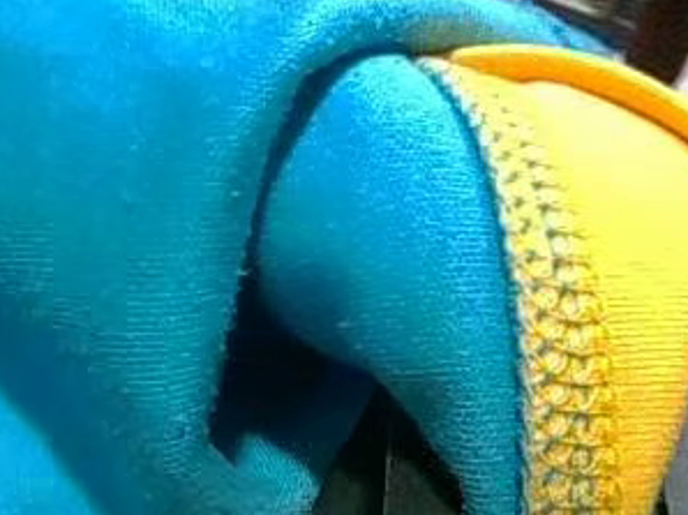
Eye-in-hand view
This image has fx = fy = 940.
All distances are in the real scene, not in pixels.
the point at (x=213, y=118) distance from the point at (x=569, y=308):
3 centimetres
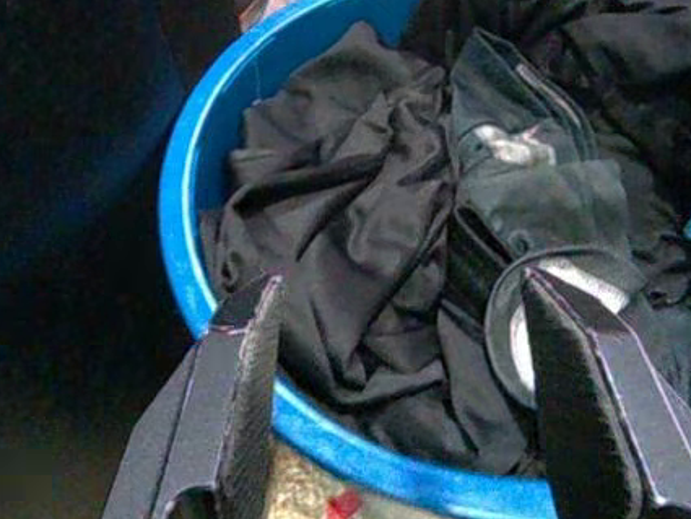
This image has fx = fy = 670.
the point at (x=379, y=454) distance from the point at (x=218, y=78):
20 centimetres
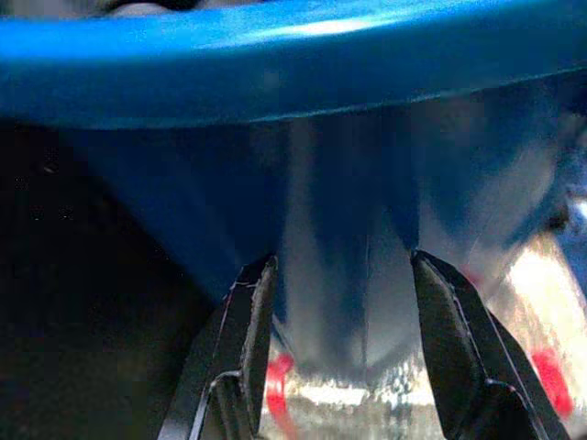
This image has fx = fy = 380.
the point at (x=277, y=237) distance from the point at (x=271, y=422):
31 centimetres
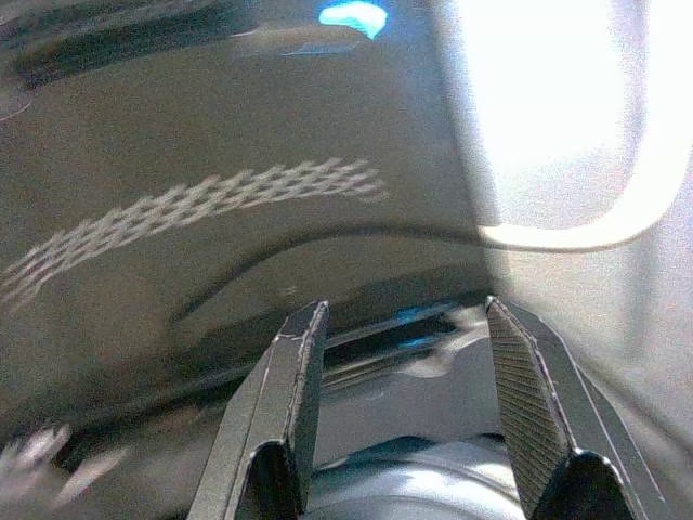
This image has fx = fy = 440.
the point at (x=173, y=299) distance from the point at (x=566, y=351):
31 centimetres
